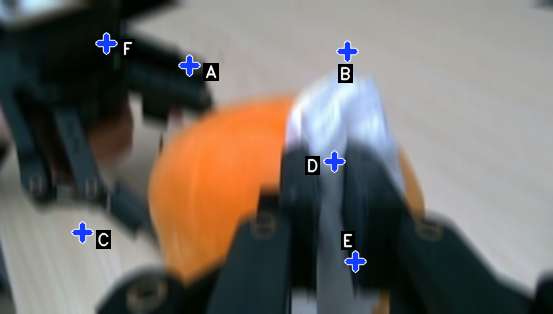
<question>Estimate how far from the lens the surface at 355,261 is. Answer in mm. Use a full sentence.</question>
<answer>The surface at 355,261 sits 81 mm from the camera.</answer>
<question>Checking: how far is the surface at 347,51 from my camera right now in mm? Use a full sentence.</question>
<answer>From the viewpoint of this photo, the surface at 347,51 is 386 mm away.</answer>
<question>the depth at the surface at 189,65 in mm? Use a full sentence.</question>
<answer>In camera coordinates, the surface at 189,65 has a depth of 210 mm.</answer>
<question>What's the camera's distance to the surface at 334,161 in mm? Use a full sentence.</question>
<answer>The range from the camera to the surface at 334,161 is 97 mm.</answer>
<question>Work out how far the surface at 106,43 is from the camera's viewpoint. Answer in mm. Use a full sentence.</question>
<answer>In this image, the depth of the surface at 106,43 is roughly 193 mm.</answer>
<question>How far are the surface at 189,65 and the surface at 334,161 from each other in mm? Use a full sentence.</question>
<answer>The distance separating the surface at 189,65 and the surface at 334,161 is roughly 144 mm.</answer>
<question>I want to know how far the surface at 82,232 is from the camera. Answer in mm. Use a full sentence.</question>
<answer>The surface at 82,232 lies at roughly 267 mm from the camera.</answer>
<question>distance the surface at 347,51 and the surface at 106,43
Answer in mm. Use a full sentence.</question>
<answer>The direct distance between the surface at 347,51 and the surface at 106,43 works out to 268 mm.</answer>
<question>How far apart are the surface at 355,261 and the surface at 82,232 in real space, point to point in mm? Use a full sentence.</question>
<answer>The real-world distance between the surface at 355,261 and the surface at 82,232 is approximately 252 mm.</answer>
